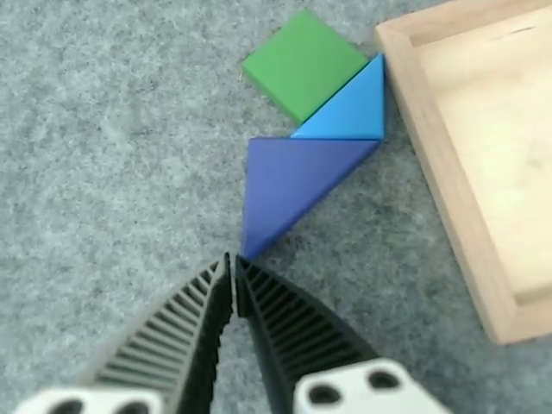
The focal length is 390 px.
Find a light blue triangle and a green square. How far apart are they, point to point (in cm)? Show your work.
Light blue triangle: pixel (354, 109), depth ≈ 14.2 cm
Green square: pixel (303, 63), depth ≈ 14.9 cm
Offset across the image ≈ 2.6 cm
Depth offset = 14.9 - 14.2 = 0.7 cm
Straight-line distance = sqrt(offset across the image^2 + depth offset^2) = sqrt(2.6^2 + 0.7^2) = 2.7 cm
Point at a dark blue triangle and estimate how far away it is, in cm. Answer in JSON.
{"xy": [293, 181], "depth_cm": 13.9}
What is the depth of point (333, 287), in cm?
13.8
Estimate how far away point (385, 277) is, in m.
0.14
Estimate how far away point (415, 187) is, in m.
0.14
